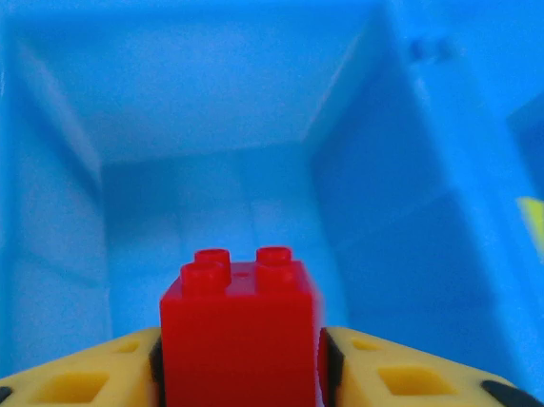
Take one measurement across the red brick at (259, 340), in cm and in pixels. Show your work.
Actual span ≈ 2.9 cm
Edge pixels: (161, 340), (318, 340)
Span in the image = 318 - 161 = 157 px
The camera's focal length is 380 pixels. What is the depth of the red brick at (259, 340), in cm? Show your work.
Depth = focal length * actual span / span in the image = 380 * 2.9 / 157 = 7.0 cm
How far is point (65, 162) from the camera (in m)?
0.15
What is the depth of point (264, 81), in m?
0.17
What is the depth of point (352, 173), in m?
0.18
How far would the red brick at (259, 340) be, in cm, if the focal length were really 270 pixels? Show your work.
Depth = focal length * actual span / span in the image = 270 * 2.9 / 157 = 5.0 cm
